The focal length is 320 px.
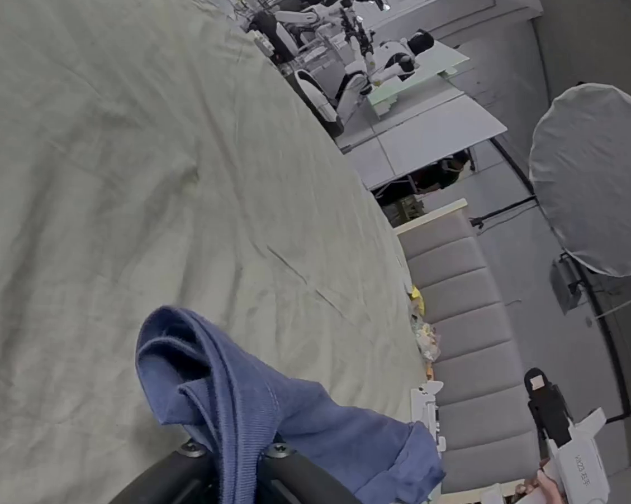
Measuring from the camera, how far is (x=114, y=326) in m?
0.142

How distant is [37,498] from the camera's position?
0.221 feet

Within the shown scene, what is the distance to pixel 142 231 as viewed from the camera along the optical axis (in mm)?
187

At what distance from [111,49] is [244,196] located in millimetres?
209

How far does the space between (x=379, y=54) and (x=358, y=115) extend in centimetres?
154.3

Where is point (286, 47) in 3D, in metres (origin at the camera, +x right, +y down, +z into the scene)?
(-0.207, -2.448, 3.347)

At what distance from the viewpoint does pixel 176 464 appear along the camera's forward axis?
2.66 inches

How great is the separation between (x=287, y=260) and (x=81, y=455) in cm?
28.9

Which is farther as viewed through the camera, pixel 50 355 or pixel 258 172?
pixel 258 172

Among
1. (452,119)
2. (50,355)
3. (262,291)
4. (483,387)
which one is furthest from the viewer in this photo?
(452,119)

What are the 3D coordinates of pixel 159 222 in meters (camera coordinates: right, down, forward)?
(-0.108, -0.023, 0.204)

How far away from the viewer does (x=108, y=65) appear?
0.216m

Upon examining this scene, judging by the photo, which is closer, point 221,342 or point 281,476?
point 281,476

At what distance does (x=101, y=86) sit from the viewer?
199 mm

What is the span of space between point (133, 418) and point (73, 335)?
0.176ft

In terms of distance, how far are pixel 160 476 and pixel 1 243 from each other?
133 mm

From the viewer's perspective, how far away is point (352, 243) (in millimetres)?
680

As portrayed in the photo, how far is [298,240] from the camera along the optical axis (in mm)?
414

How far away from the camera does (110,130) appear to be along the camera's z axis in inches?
7.60

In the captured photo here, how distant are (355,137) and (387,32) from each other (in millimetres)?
1871

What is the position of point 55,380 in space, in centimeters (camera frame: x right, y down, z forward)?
(-11.6, 5.7, 10.1)

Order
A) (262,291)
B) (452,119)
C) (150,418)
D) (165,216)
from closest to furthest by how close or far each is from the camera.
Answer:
(150,418) → (165,216) → (262,291) → (452,119)

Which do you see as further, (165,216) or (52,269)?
(165,216)
